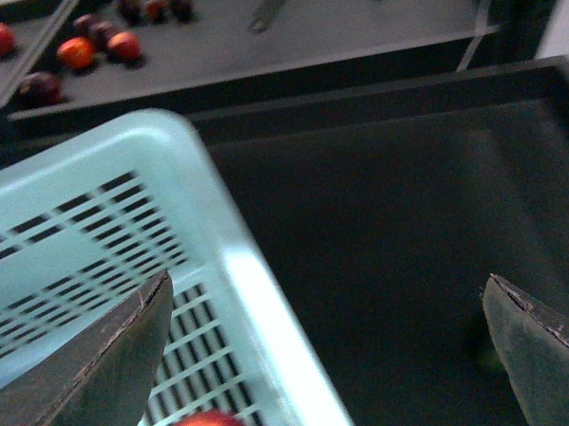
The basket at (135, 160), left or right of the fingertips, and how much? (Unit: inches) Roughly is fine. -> left by 4in
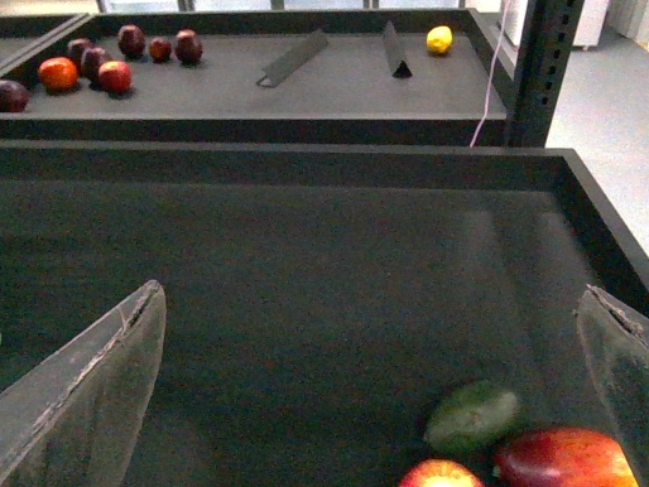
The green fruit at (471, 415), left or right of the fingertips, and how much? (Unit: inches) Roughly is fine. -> right by 5in
